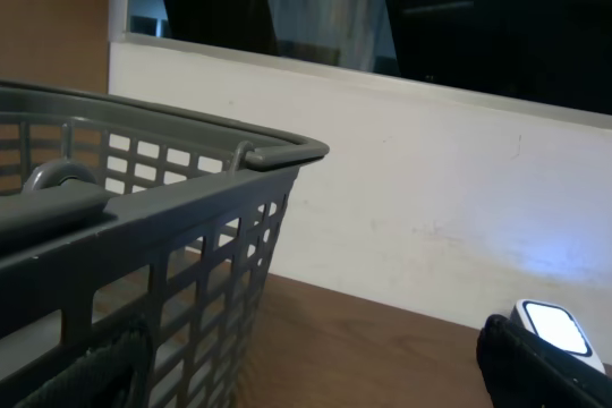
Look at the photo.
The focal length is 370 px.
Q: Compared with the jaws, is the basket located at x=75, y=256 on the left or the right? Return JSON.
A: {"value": "left"}
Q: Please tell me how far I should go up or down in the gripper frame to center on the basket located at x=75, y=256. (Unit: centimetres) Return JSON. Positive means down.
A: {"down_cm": -2.8}
